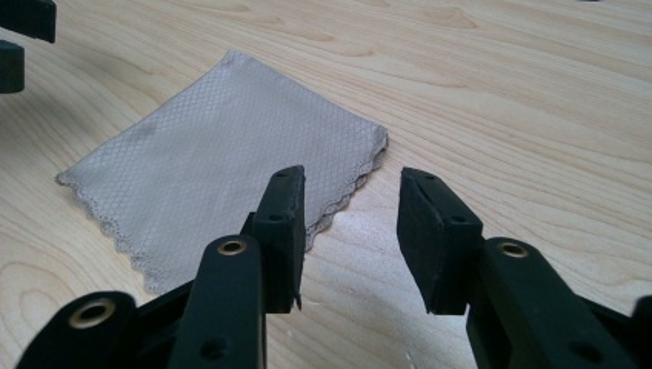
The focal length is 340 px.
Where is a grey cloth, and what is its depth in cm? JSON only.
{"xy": [168, 183], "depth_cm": 17.6}
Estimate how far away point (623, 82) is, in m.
0.19
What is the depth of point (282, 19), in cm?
25.7
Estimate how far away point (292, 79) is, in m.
0.22
